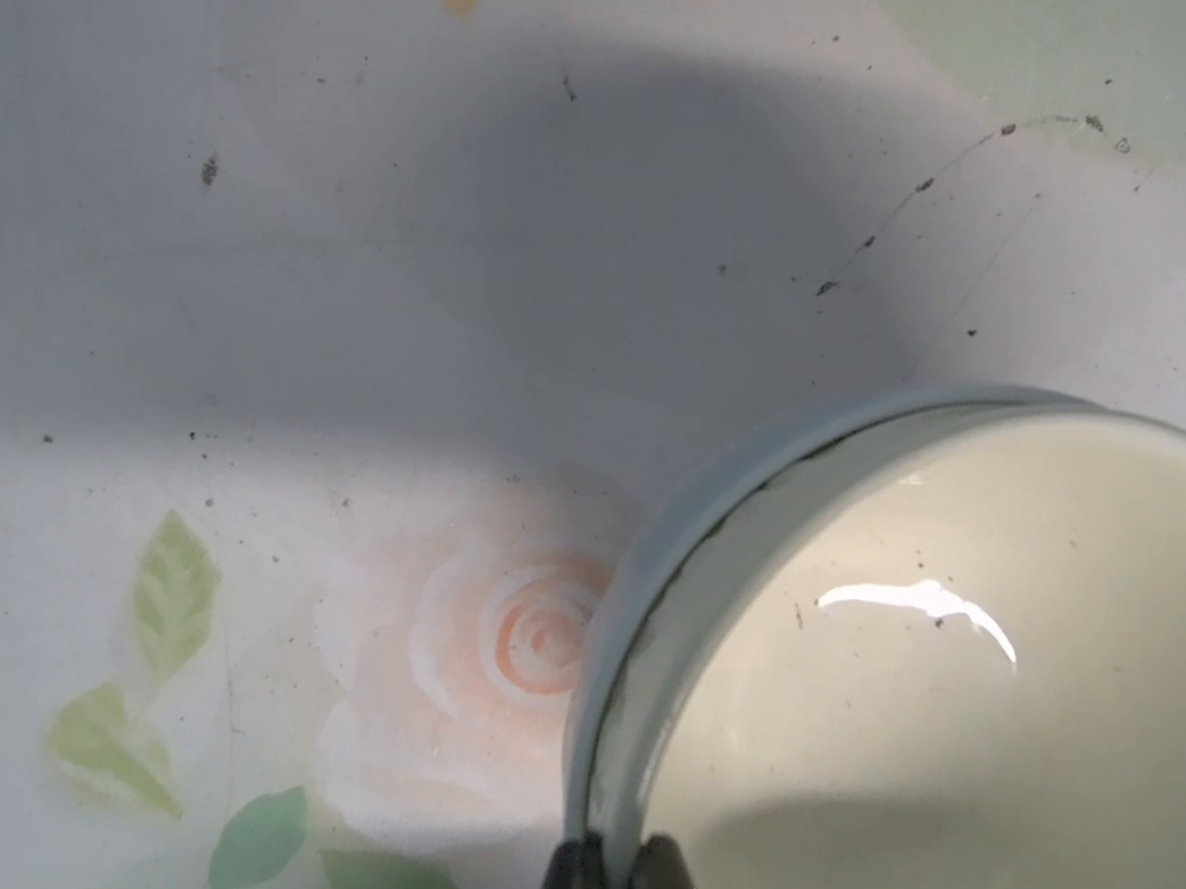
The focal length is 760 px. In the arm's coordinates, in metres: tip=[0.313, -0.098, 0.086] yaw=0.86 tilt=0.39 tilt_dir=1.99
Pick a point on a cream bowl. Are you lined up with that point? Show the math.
Cream bowl: pixel (1026, 750)
Going straight down, the gripper lands at: (559, 617)
Gap right in the image: about 0.080 m
Gap up in the image: about -0.012 m
Image right, in the arm's axes = (cos(yaw), sin(yaw)) = (cos(0.86), sin(0.86)) = (0.652, 0.758)
Image up, in the arm's axes = (-sin(yaw), cos(yaw)) = (-0.758, 0.652)
Move = gap right * image right + gap up * image up = 0.080 * (0.652, 0.758) + (-0.012) * (-0.758, 0.652) = (0.061, 0.053) m
Target = tip + move = (0.313, -0.098) + (0.061, 0.053) = (0.374, -0.045) m
Length of the move = sqrt(0.061^2 + 0.053^2) = 0.081 m
Lined up (within 0.02 m)? 0.081 >= 0.02, so no
